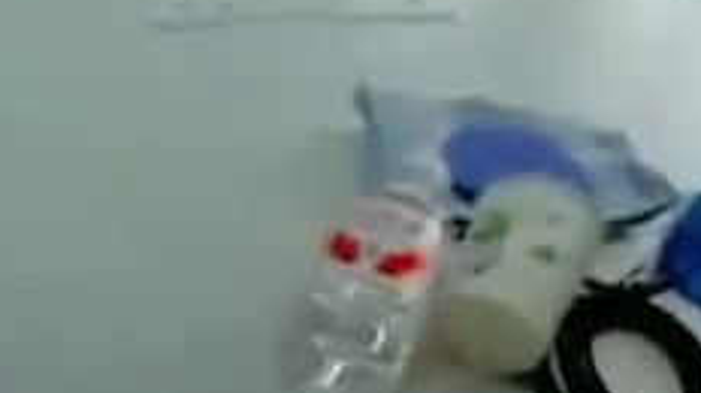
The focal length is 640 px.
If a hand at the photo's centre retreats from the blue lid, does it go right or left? Left
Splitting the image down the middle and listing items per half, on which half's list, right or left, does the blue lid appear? Right
